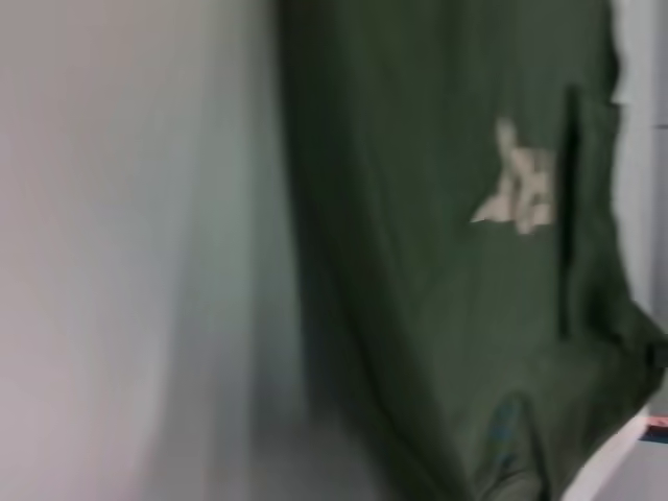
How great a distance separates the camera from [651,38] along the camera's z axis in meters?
0.806

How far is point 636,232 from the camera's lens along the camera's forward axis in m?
0.714

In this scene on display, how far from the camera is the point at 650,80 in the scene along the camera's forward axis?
80.0cm

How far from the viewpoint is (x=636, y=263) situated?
0.714m

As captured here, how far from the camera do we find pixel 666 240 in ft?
2.785

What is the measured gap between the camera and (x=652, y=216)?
833 millimetres

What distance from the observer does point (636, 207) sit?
2.340 ft

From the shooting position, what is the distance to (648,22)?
789 millimetres

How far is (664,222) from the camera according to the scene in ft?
2.784
